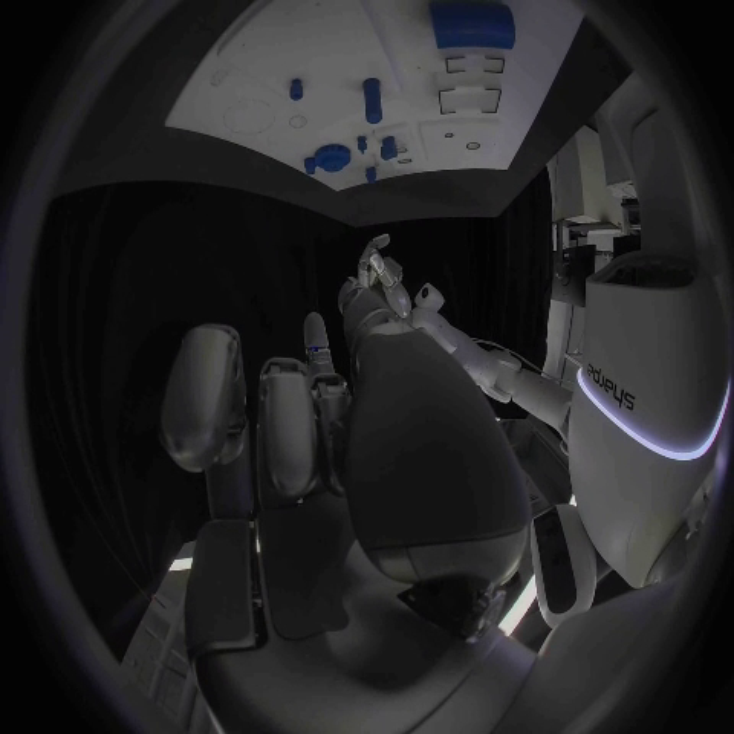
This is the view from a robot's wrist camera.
1. Tell me how far into the scene the spot at pixel column 493, row 190 sits, measured from the camera. In mm, please.
369
2. Tell me how far into the scene the spot at pixel column 326, row 210 sits, measured from the camera. In mm, please.
562
3. Tell me how far into the scene the spot at pixel column 535, row 318 sits, measured from the camera. In mm, please.
1091
4. Tell me how far into the scene the spot at pixel column 519, row 210 sits, measured from the camera. In mm, please.
955
